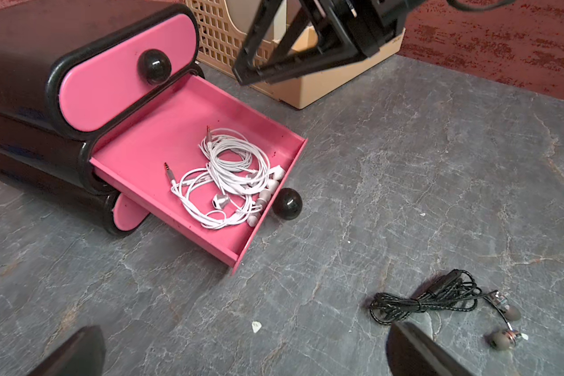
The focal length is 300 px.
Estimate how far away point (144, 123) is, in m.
0.34
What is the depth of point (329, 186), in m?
0.37
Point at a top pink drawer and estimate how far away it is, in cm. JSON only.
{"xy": [103, 85], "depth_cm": 24.9}
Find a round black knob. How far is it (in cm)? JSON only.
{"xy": [153, 63], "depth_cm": 26.9}
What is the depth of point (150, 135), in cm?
33.2
